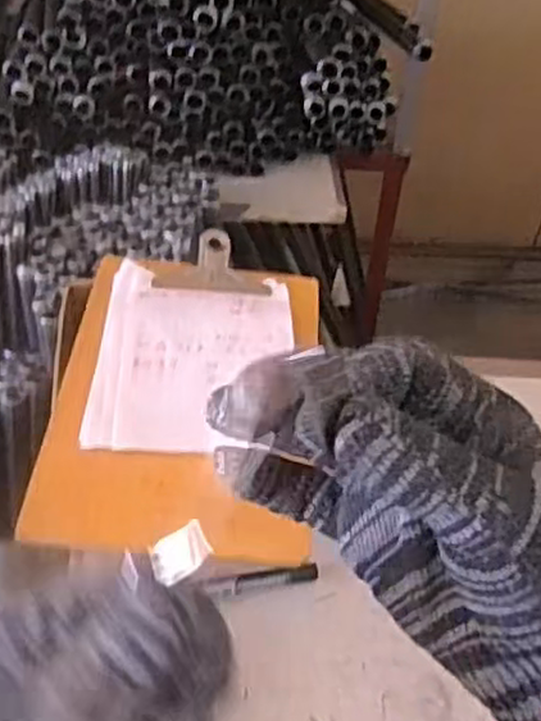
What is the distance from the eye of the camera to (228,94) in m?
0.966

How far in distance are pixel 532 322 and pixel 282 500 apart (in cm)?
215.9

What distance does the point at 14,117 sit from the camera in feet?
3.119

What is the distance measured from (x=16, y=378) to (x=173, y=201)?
0.256 metres

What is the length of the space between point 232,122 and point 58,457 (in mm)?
549

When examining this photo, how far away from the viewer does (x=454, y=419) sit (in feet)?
0.879

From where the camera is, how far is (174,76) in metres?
0.932

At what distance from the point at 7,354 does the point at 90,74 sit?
332 millimetres

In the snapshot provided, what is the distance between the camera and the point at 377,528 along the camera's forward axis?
29.6 centimetres

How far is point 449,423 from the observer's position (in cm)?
26.8

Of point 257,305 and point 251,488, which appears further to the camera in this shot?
point 257,305

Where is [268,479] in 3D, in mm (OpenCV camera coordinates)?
(-1, 44, 309)

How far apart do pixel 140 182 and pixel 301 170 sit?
23.7 cm

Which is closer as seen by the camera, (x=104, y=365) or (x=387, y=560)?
(x=387, y=560)

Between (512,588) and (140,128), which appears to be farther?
(140,128)

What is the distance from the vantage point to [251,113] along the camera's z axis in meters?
0.993

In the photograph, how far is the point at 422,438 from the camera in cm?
24.7

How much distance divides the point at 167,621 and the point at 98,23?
0.833 meters

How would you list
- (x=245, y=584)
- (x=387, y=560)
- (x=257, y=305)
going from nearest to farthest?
(x=387, y=560) → (x=245, y=584) → (x=257, y=305)

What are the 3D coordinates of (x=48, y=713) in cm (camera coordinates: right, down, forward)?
(-5.7, 9.0, 21.9)

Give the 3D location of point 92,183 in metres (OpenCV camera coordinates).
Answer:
(-0.196, -0.196, 0.938)

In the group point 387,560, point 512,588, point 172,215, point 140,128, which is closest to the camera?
point 512,588

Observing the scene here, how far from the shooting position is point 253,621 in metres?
0.636
